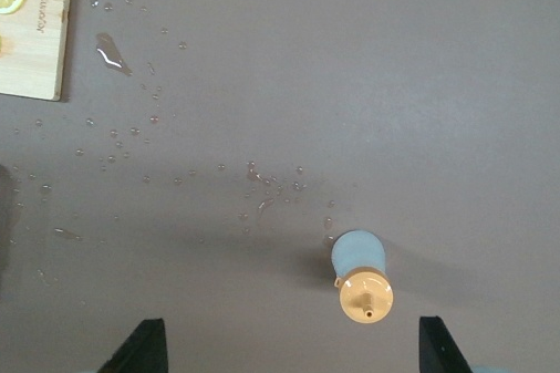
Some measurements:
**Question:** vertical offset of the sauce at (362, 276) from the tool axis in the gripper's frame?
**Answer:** down by 7.9 cm

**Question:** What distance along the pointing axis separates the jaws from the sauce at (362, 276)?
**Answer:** 25.3 cm

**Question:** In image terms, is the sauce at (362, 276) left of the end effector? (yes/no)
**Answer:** no

